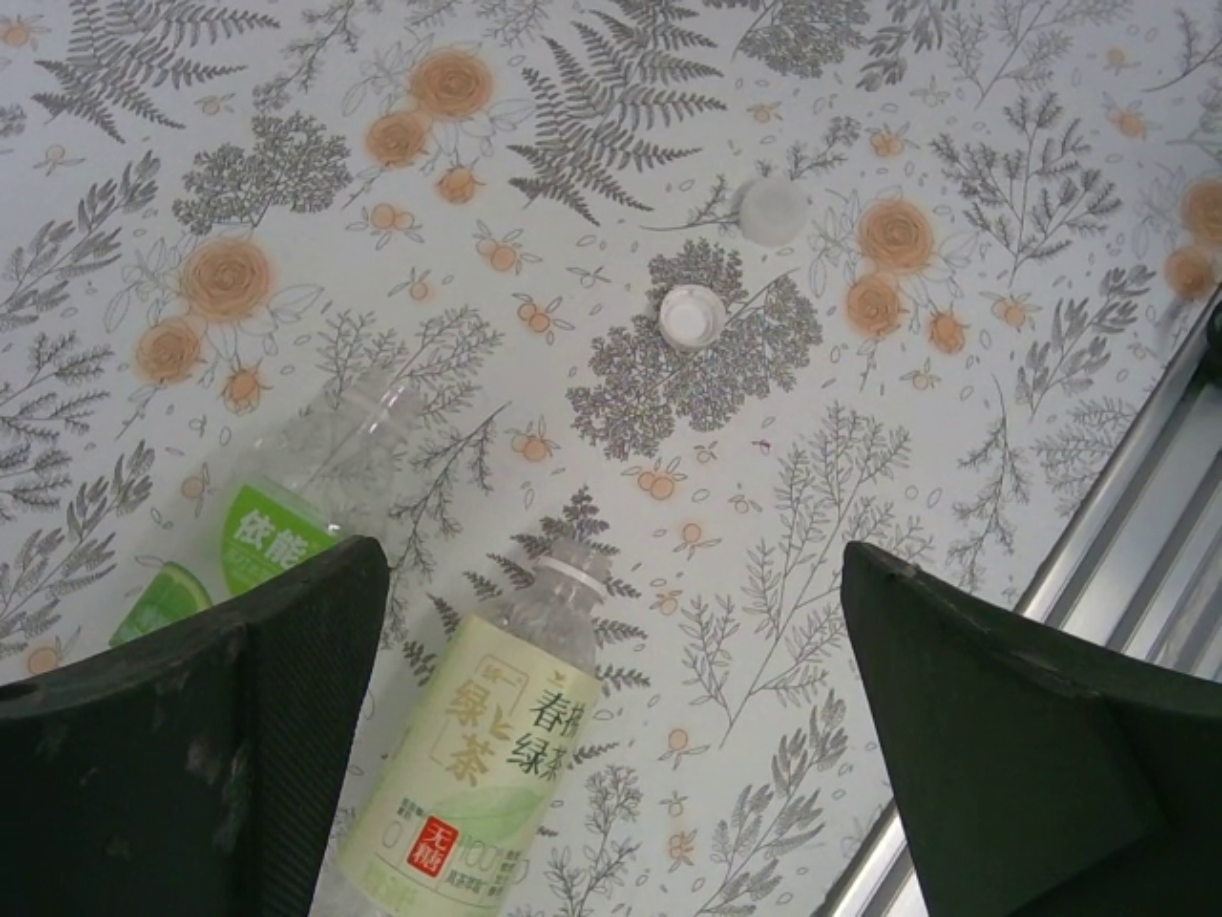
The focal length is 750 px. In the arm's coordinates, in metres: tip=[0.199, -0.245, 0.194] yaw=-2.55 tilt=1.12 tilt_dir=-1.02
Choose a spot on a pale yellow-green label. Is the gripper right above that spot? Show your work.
Pale yellow-green label: pixel (478, 755)
Where the gripper would land: (581, 603)
Error right in the picture ≈ -0.037 m
Error up in the picture ≈ -0.055 m
Picture right, in the arm's axes = (cos(yaw), sin(yaw)) = (cos(-2.55), sin(-2.55)) = (-0.830, -0.558)
Picture up, in the arm's axes = (-sin(yaw), cos(yaw)) = (0.558, -0.830)
Move = error right · picture right + error up · picture up = -0.037 · (-0.830, -0.558) + (-0.055) · (0.558, -0.830) = (0.000, 0.066) m
Goal = tip + move = (0.199, -0.245) + (0.000, 0.066) = (0.199, -0.179) m
Length of the move = √(0.000² + 0.066²) = 0.066 m
Lined up (within 0.02 m)? 0.066 ≥ 0.02, so no
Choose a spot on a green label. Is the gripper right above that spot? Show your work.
Green label: pixel (283, 539)
Where the gripper would land: (581, 603)
Error right in the picture ≈ -0.110 m
Error up in the picture ≈ 0.020 m
Picture right, in the arm's axes = (cos(yaw), sin(yaw)) = (cos(-2.55), sin(-2.55)) = (-0.830, -0.558)
Picture up, in the arm's axes = (-sin(yaw), cos(yaw)) = (0.558, -0.830)
Move = error right · picture right + error up · picture up = -0.110 · (-0.830, -0.558) + 0.020 · (0.558, -0.830) = (0.102, 0.045) m
Goal = tip + move = (0.199, -0.245) + (0.102, 0.045) = (0.301, -0.200) m
Length of the move = √(0.102² + 0.045²) = 0.111 m
Lined up (within 0.02 m)? 0.111 ≥ 0.02, so no
